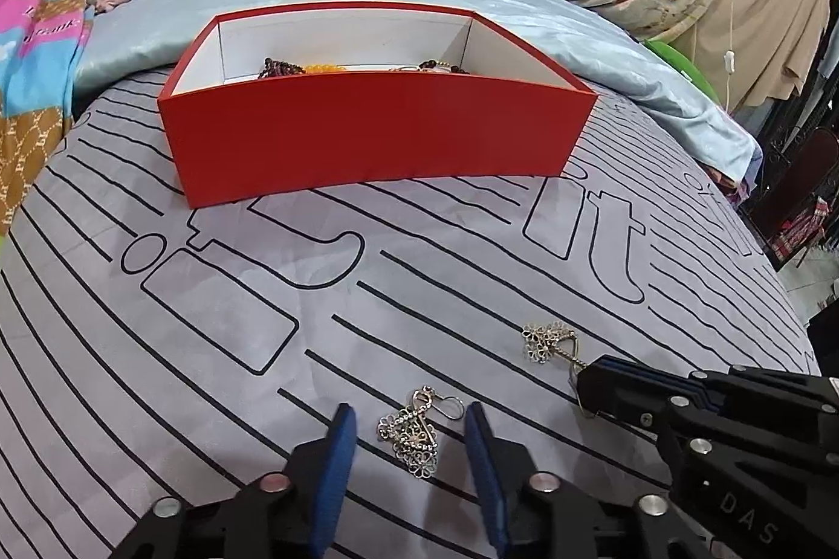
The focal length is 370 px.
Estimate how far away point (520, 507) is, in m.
0.073
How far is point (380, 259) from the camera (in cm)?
16.4
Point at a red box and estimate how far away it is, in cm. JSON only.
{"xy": [372, 122], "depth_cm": 15.7}
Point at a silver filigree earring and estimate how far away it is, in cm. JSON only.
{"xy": [413, 436], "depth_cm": 12.8}
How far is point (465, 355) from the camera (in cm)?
14.8
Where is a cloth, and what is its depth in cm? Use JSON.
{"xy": [226, 345], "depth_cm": 13.3}
